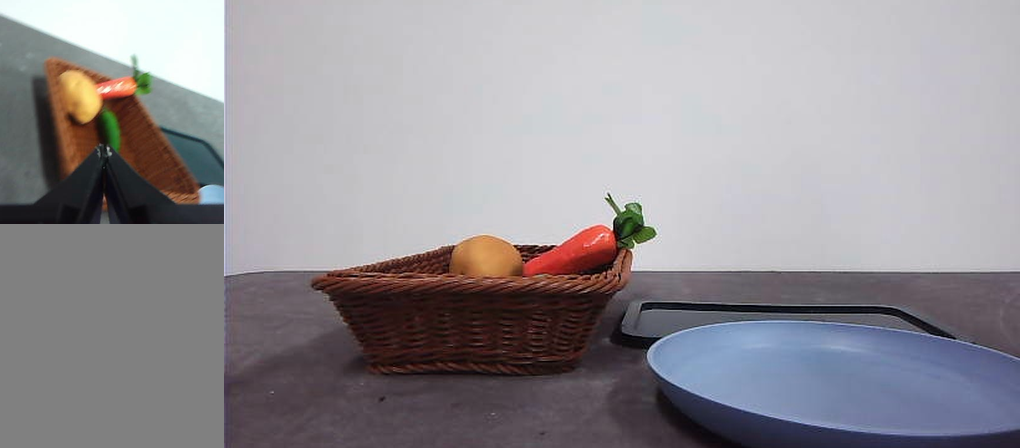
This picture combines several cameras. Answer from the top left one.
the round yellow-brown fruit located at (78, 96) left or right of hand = Left.
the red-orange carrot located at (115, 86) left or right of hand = Right.
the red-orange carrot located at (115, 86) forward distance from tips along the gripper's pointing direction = 36 cm.
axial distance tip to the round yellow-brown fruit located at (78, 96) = 27 cm.
